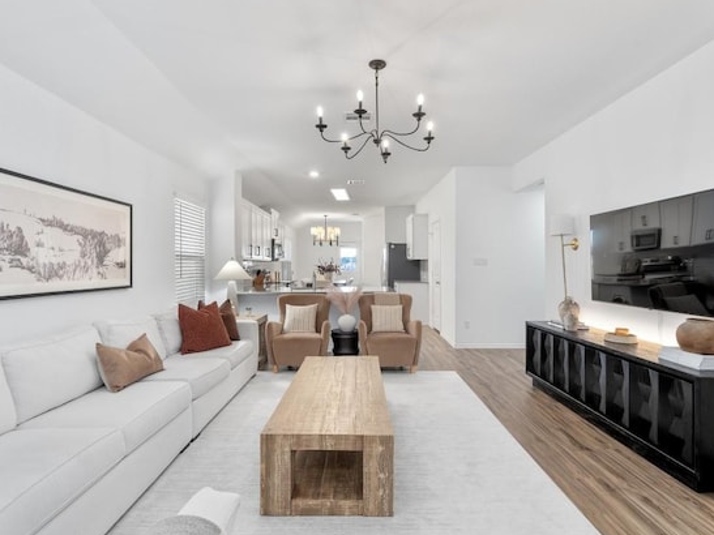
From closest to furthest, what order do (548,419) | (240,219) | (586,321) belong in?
(548,419) < (586,321) < (240,219)

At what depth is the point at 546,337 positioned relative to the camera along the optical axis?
3.96m

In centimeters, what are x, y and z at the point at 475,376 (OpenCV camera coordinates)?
(136, 125, 454)

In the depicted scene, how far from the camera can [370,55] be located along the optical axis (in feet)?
8.94

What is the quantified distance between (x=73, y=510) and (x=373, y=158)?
15.4 ft

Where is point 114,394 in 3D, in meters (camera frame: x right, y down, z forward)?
(-1.53, 0.80, 2.49)

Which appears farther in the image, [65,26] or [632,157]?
[632,157]

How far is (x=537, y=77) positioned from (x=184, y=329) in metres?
3.74

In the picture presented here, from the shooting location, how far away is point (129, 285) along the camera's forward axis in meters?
3.76

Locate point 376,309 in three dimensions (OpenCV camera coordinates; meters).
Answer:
(0.24, 0.53, 4.93)

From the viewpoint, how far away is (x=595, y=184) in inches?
154

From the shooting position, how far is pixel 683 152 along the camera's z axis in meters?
2.86

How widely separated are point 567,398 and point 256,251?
17.3ft

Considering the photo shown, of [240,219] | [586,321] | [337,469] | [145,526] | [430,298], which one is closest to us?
[145,526]

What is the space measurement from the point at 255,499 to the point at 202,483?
14.6 inches

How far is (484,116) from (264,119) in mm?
2197

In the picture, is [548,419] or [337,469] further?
[548,419]

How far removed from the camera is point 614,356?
2959mm

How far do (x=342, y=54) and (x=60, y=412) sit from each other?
281cm

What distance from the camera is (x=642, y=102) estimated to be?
324 centimetres

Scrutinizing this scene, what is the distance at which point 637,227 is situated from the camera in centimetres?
315

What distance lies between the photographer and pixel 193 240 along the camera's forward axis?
5259mm

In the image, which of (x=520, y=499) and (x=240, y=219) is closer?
(x=520, y=499)
